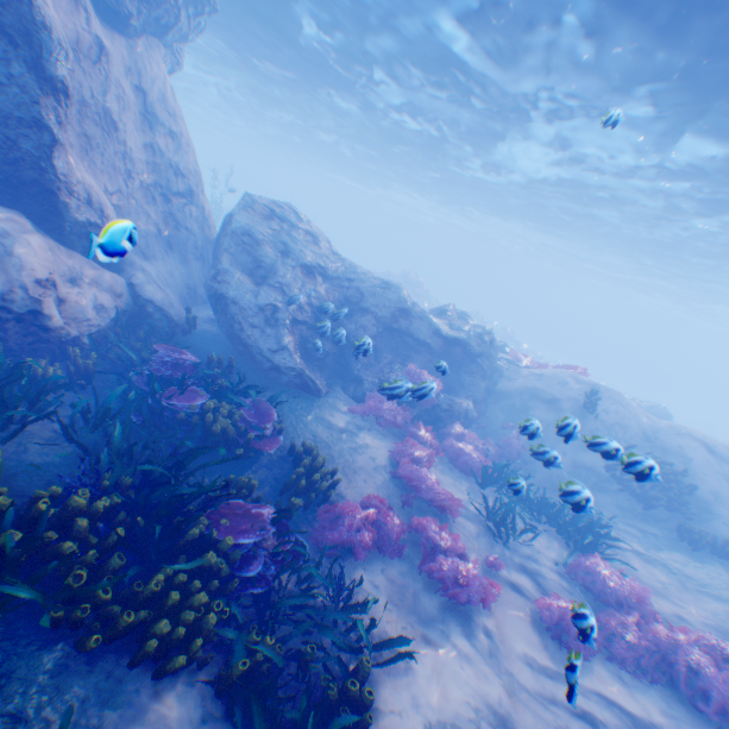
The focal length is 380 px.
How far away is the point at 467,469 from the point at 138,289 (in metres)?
10.2

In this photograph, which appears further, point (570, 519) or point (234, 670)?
point (570, 519)

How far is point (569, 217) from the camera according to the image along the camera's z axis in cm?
2984

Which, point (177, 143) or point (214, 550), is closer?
point (214, 550)

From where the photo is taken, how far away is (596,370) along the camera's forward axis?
65041mm

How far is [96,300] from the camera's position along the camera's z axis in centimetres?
854

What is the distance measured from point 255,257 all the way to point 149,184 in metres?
3.80

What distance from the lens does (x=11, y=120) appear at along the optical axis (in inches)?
264

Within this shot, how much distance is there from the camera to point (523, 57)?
12993 mm

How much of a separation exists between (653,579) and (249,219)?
599 inches

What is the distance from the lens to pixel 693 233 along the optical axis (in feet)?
76.9

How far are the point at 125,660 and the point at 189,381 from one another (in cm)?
549

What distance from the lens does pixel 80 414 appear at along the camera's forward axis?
21.7 feet

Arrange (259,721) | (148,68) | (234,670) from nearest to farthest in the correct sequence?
(259,721)
(234,670)
(148,68)

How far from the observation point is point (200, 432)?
7.40 metres

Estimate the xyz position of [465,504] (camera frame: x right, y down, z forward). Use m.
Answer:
(2.59, 3.61, 9.83)

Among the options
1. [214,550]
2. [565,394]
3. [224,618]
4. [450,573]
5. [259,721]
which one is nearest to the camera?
[259,721]

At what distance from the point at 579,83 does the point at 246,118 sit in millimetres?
34026

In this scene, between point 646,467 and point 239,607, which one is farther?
point 646,467

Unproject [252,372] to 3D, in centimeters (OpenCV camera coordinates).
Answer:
(-296, 22, 1000)

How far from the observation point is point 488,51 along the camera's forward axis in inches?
527

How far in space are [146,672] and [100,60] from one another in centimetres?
1249

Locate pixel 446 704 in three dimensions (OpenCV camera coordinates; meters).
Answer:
(1.10, 4.59, 5.14)
